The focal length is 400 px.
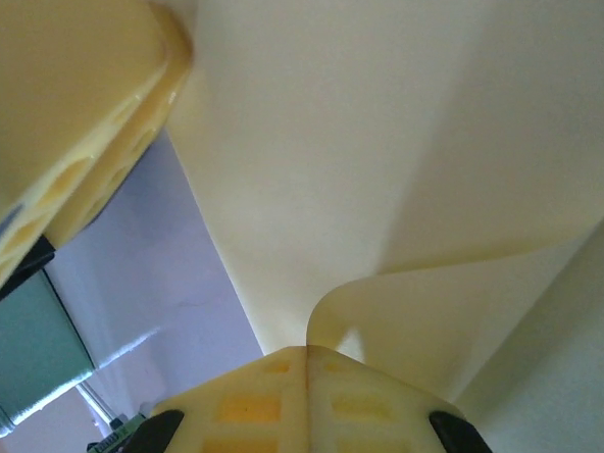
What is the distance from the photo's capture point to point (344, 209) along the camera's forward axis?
7.8cm

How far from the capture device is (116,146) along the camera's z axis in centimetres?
9.1

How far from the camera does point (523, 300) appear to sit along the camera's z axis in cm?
6.0

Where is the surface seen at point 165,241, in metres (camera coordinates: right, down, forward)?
(-0.049, 0.005, 0.144)

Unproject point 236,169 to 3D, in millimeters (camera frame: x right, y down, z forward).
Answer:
(-16, -14, 96)

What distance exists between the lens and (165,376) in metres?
0.228

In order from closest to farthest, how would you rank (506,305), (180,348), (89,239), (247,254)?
(506,305)
(247,254)
(180,348)
(89,239)

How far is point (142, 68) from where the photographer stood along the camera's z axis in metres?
0.063

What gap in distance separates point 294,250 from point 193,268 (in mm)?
58

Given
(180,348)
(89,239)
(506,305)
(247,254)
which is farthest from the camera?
(89,239)

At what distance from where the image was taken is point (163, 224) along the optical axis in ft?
0.458

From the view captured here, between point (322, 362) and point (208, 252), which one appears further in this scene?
point (208, 252)

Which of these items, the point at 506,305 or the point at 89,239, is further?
the point at 89,239

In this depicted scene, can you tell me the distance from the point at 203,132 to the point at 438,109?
0.061 meters

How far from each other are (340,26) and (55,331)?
41.4cm

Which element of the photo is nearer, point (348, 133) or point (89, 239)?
point (348, 133)

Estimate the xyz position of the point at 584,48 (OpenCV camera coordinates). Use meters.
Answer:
(0.031, -0.019, 0.043)

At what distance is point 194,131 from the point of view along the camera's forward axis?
0.332 feet

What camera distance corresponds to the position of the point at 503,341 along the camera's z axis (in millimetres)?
66

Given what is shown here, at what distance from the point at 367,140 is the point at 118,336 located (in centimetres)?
25.7

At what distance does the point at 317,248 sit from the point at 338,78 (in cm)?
3.7

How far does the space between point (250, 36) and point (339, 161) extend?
0.029 metres

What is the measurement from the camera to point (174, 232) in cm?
13.5
